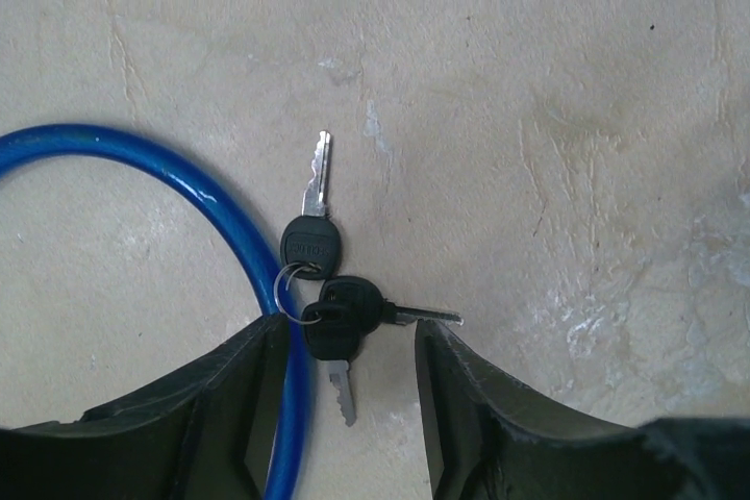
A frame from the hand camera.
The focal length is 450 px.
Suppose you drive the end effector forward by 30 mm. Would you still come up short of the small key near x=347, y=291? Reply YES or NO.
NO.
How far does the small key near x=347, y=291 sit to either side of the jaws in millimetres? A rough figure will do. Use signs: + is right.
-2
